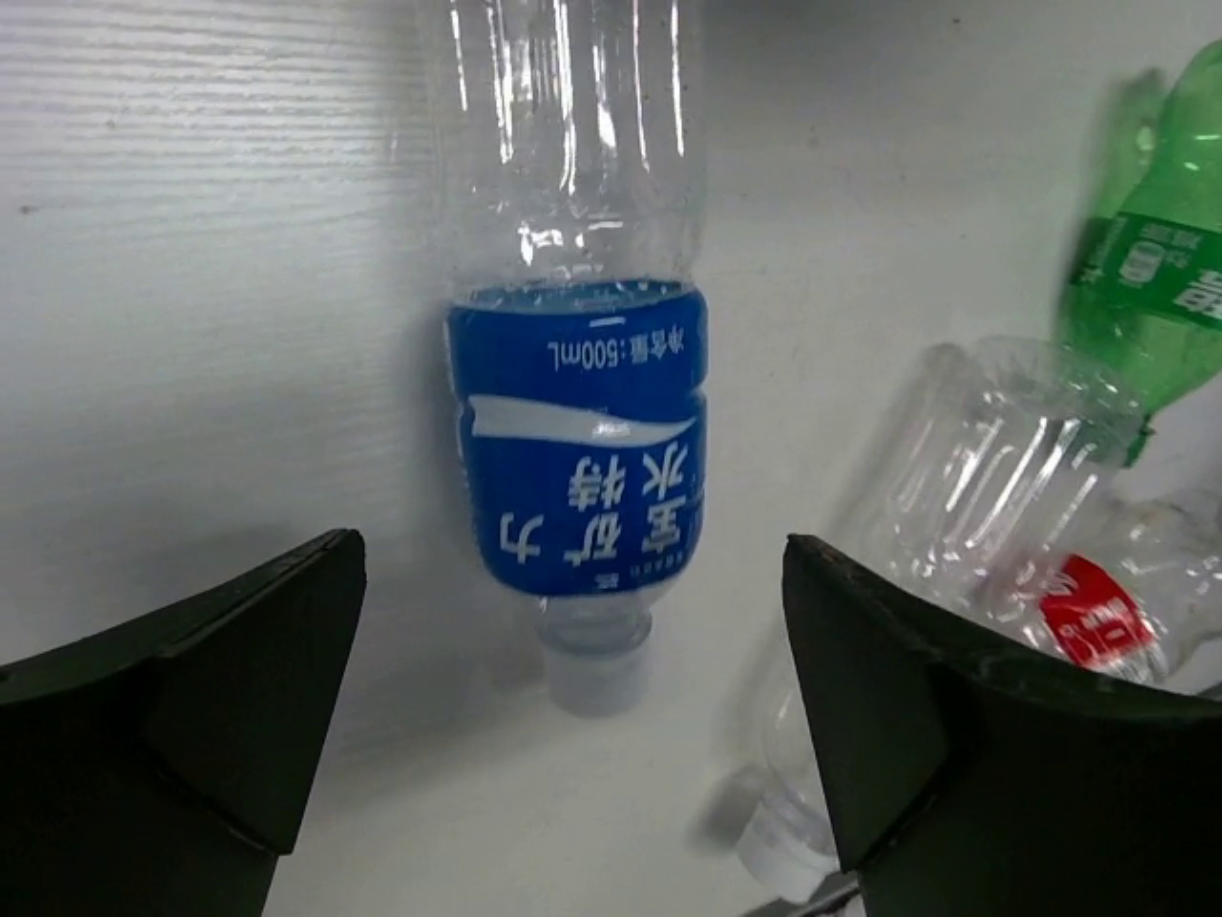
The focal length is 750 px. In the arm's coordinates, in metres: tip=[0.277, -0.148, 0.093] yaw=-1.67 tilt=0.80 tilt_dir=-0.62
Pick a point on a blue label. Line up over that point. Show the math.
Blue label: at (583, 402)
Going straight down, the gripper lands at: (528, 521)
Gap right in the image: about 0.010 m
Gap up in the image: about 0.028 m
Image right, in the arm's axes = (cos(yaw), sin(yaw)) = (cos(-1.67), sin(-1.67)) = (-0.099, -0.995)
Image up, in the arm's axes = (-sin(yaw), cos(yaw)) = (0.995, -0.099)
Move = gap right * image right + gap up * image up = 0.010 * (-0.099, -0.995) + 0.028 * (0.995, -0.099) = (0.027, -0.013) m
Target = tip + move = (0.277, -0.148) + (0.027, -0.013) = (0.304, -0.161) m
Distance to move = sqrt(0.027^2 + (-0.013)^2) = 0.030 m
Lined up before the move (within 0.02 m)? 0.030 >= 0.02, so no
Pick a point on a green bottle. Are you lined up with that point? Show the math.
Green bottle: at (1142, 304)
Going straight down, the gripper lands at: (528, 521)
Gap right in the image: about 0.253 m
Gap up in the image: about 0.048 m
Image right, in the arm's axes = (cos(yaw), sin(yaw)) = (cos(-1.67), sin(-1.67)) = (-0.099, -0.995)
Image up, in the arm's axes = (-sin(yaw), cos(yaw)) = (0.995, -0.099)
Move = gap right * image right + gap up * image up = 0.253 * (-0.099, -0.995) + 0.048 * (0.995, -0.099) = (0.023, -0.256) m
Target = tip + move = (0.277, -0.148) + (0.023, -0.256) = (0.300, -0.404) m
Distance to move = sqrt(0.023^2 + (-0.256)^2) = 0.257 m
Lined up (within 0.02 m)? 0.257 >= 0.02, so no
